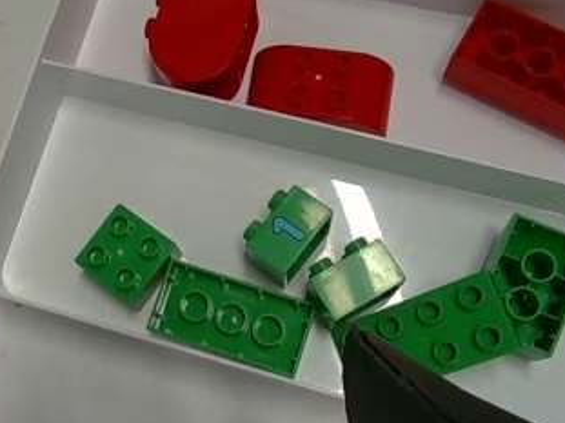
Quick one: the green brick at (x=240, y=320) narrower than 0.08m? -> yes
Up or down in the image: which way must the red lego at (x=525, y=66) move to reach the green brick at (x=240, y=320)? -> down
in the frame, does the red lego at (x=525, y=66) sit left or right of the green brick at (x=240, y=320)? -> right
